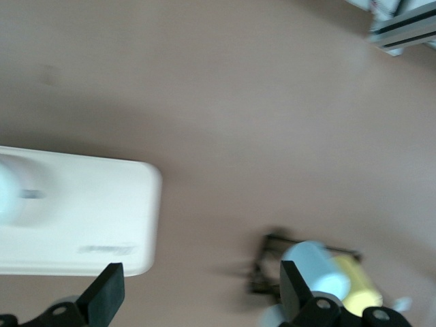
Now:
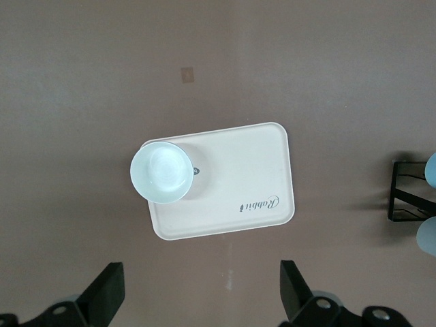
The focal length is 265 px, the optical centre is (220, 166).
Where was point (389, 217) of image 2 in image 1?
[249, 286]
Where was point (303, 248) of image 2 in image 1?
[151, 305]
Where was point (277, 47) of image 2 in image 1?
[172, 78]
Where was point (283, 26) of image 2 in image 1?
[185, 56]
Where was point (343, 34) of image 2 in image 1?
[248, 88]
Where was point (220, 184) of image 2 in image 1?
[64, 217]
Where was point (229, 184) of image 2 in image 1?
[76, 220]
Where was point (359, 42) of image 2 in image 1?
[263, 103]
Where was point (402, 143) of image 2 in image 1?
[279, 217]
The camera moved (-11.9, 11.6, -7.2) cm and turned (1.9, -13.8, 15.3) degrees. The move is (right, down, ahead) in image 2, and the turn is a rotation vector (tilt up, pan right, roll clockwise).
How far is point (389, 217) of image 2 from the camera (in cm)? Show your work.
In image 1: (249, 286)
Lens distortion: small
With the camera's turn undone = (249, 286) rotated by (-1.9, 13.8, -15.3) degrees = (353, 284)
Shift in y = 284 - 217 = 67 px
Pixels from centre = 284 - 166 = 118 px
Depth = (focal length · move down - pixels from centre · move ahead) / shift = (265 · 11.6 - 118 · (-7.2)) / 67 = (3074 - (-849.6)) / 67 = 3923.6 / 67 = 58.6 cm
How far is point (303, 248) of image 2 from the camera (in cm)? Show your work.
In image 1: (151, 305)
Lens distortion: small
With the camera's turn undone = (151, 305) rotated by (-1.9, 13.8, -15.3) degrees = (255, 319)
Shift in y = 319 - 248 = 71 px
Pixels from centre = 319 - 166 = 153 px
Depth = (focal length · move down - pixels from centre · move ahead) / shift = (265 · 11.6 - 153 · (-7.2)) / 71 = (3074 - (-1101.6)) / 71 = 4175.6 / 71 = 58.8 cm
